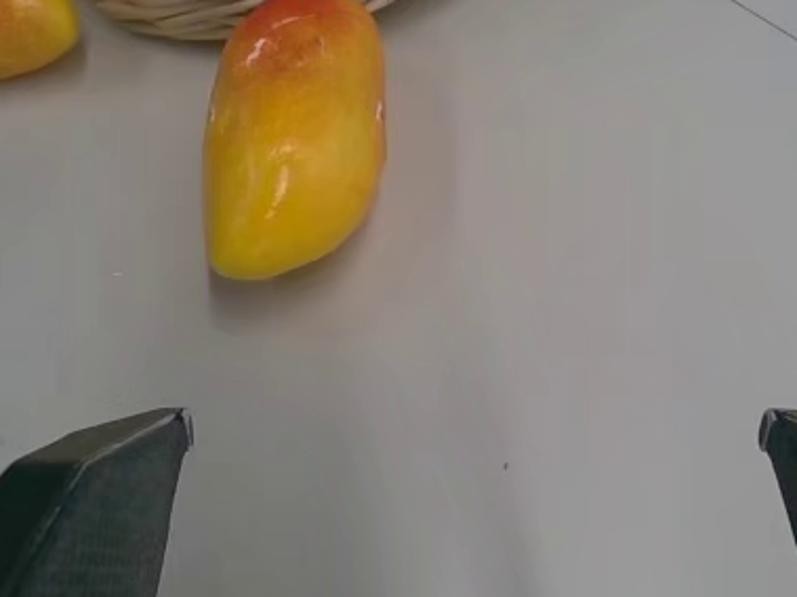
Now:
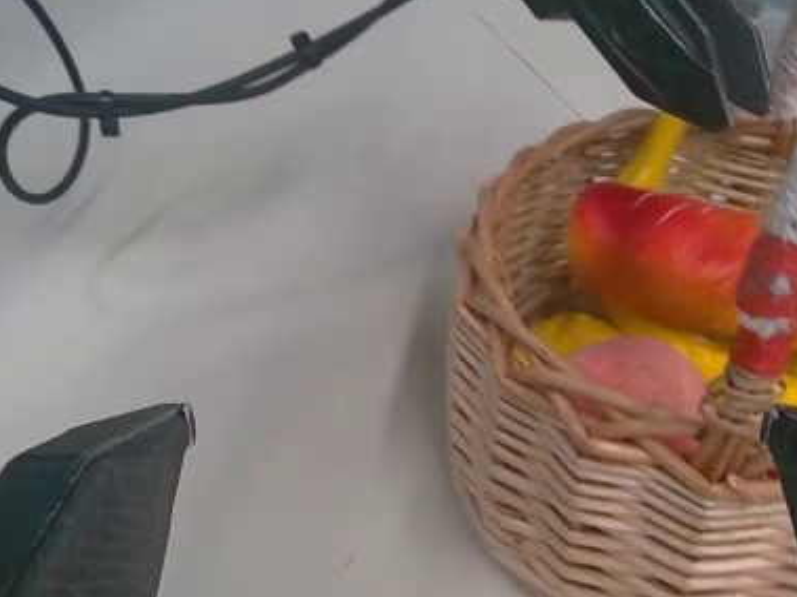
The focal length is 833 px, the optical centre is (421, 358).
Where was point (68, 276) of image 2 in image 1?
out of view
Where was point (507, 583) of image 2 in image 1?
[119, 71]
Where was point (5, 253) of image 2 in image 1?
out of view
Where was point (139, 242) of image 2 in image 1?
out of view
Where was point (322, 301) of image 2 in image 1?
out of view
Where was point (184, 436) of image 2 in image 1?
on the gripper
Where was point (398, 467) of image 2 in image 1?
hidden
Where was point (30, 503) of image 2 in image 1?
on the gripper
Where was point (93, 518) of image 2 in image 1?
on the gripper
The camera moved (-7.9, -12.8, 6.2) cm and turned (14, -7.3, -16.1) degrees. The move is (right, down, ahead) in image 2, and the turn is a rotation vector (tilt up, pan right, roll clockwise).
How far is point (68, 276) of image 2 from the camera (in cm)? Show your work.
In image 1: out of view, so can't triangulate
Depth ≈ 40.4 cm
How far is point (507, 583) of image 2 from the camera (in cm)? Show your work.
In image 1: (119, 71)
Lens distortion: small
With the camera's turn undone = (119, 71) rotated by (-14, 7.3, 16.1) degrees = (303, 237)
Parallax in y = 237 - 583 = -346 px
Pixels from centre = 237 - 358 = -121 px
Depth = (focal length * move down - pixels from centre * move ahead) / parallax = (833 * (-12.8) - (-121) * 6.2) / (-346) = (-10662.4 - (-750.2)) / (-346) = -9912.2 / (-346) = 28.6 cm
